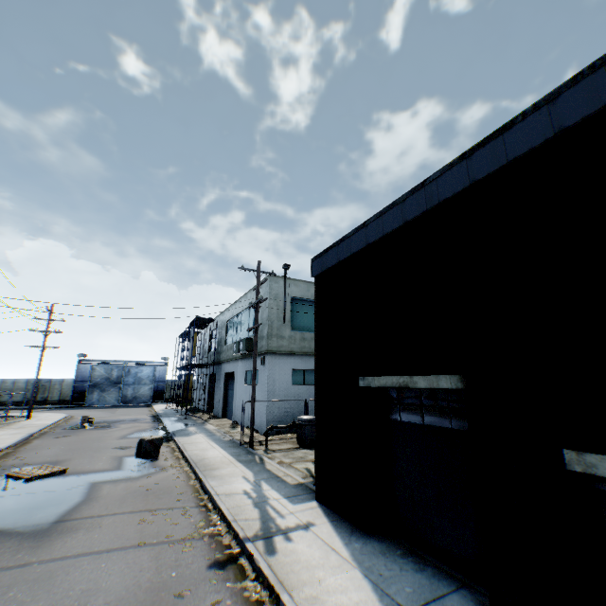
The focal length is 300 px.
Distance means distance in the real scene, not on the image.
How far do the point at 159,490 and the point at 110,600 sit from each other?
518 cm

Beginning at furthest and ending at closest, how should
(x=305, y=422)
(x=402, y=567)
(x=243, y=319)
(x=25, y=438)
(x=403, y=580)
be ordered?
(x=243, y=319) → (x=25, y=438) → (x=305, y=422) → (x=402, y=567) → (x=403, y=580)

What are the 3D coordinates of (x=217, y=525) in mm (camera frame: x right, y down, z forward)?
(-2048, 5330, 7242)

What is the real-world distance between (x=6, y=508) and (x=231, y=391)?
18.2m

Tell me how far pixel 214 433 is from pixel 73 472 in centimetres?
848

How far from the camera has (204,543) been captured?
6477 millimetres

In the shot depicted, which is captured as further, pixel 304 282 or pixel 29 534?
pixel 304 282

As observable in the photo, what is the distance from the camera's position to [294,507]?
25.7 ft

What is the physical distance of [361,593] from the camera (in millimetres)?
4688

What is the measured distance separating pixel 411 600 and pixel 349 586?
929 mm

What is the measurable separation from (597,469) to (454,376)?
1960mm

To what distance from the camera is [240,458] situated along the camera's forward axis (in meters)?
12.8

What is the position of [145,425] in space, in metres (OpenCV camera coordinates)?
(-12.32, 9.59, 23.69)

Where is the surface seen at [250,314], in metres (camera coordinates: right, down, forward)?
(-4.01, 0.90, 23.14)

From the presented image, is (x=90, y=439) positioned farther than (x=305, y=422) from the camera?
Yes

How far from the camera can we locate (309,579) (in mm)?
4996

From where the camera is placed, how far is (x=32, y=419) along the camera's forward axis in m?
25.3

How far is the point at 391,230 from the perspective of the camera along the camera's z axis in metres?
4.94

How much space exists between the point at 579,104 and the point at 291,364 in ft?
59.0

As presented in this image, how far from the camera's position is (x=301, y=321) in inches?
813

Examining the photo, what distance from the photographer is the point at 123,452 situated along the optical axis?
1483 cm

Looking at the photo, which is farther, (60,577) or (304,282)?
(304,282)

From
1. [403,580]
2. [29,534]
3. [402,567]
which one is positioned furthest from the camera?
[29,534]
